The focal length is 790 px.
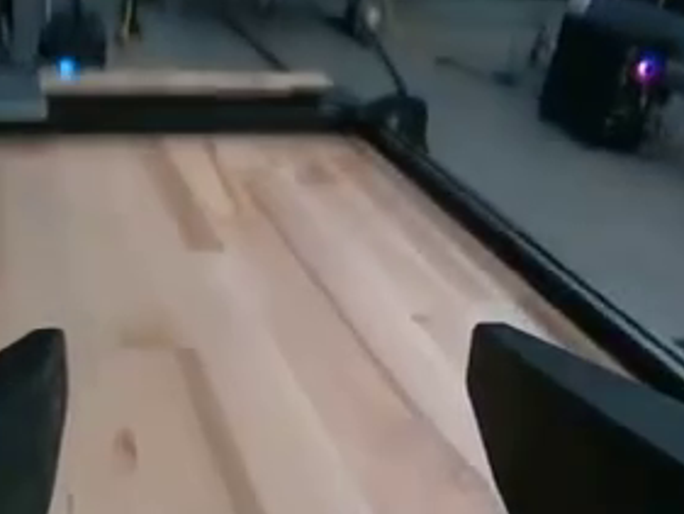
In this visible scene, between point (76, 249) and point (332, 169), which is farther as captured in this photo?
point (332, 169)

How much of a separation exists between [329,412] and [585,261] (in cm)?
215.0

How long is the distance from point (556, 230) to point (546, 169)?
1.697 feet

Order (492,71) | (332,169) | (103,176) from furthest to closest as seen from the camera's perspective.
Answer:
1. (492,71)
2. (332,169)
3. (103,176)

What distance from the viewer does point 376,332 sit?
455mm

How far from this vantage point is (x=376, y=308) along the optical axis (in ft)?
1.562

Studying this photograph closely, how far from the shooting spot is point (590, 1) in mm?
3587

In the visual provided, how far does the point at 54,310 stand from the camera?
416 millimetres

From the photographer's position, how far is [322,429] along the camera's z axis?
0.376 m

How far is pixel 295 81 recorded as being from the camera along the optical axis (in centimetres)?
80.0

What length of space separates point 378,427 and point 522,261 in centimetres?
20.4

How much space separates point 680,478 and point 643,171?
3.315 metres

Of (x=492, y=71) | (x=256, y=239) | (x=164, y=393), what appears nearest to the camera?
(x=164, y=393)

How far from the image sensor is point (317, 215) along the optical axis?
57.4cm

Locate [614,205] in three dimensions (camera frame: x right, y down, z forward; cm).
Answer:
(89.7, -17.4, 284.3)

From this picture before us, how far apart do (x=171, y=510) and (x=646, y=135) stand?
3.374 metres

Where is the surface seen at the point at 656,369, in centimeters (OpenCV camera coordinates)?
(16.4, 5.9, 45.5)

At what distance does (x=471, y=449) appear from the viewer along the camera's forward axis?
38.5 centimetres

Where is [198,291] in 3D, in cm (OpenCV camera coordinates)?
(-8.5, 2.0, 46.0)

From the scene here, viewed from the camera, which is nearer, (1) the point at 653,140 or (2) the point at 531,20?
(1) the point at 653,140

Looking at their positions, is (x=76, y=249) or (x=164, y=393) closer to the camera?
(x=164, y=393)

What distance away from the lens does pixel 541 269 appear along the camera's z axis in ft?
1.736

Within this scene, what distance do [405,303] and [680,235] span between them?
2433mm
